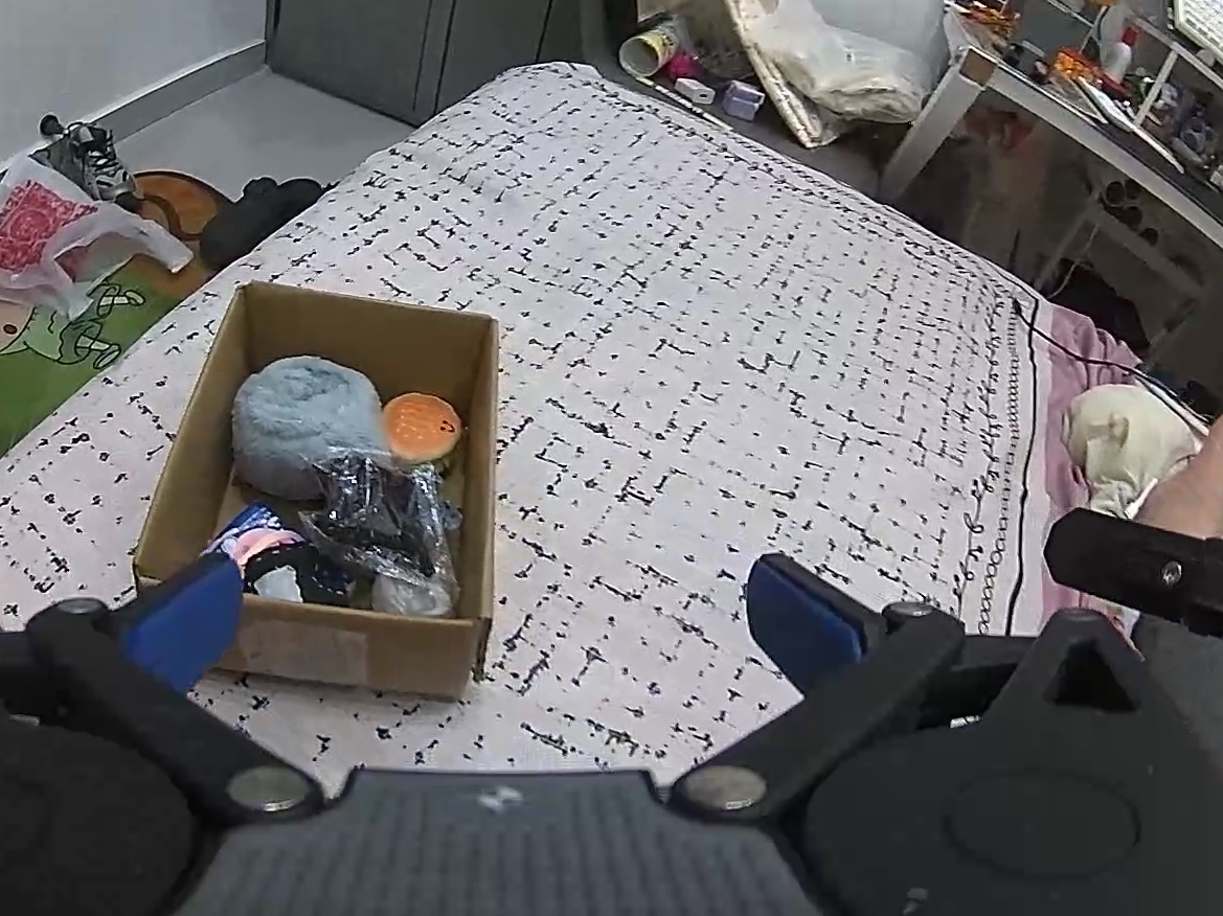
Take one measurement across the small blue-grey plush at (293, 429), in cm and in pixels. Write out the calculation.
Real size ≈ 8.0 cm
Edges: (233, 438), (379, 417)
Size in the image = sqrt((379 - 233)^2 + (438 - 417)^2) = 148 px
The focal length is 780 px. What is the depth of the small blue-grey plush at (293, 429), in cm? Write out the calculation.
Depth = focal length * real size / size in the image = 780 * 8.0 / 148 = 42.2 cm
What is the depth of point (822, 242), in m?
0.738
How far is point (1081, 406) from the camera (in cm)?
59.8
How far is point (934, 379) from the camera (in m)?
0.605
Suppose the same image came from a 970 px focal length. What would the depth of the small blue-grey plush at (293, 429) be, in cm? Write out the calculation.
Depth = focal length * real size / size in the image = 970 * 8.0 / 148 = 52.4 cm
